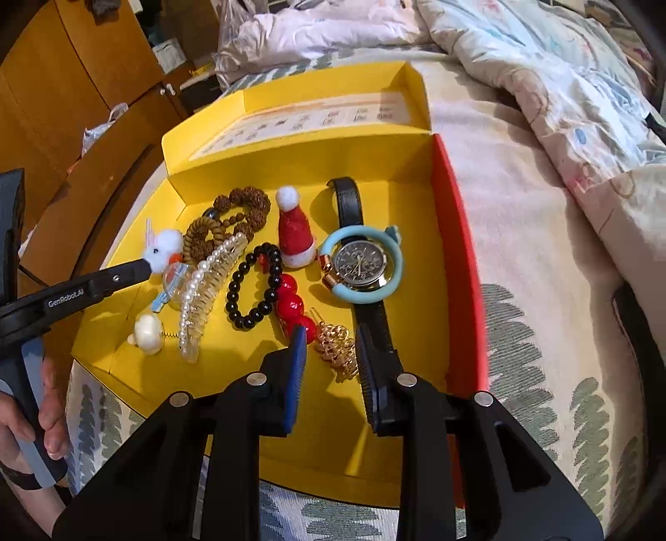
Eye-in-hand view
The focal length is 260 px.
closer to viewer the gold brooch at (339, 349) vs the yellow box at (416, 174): gold brooch
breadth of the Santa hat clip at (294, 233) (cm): 2
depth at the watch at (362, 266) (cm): 18
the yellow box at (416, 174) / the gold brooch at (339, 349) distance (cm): 18
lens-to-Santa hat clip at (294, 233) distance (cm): 17
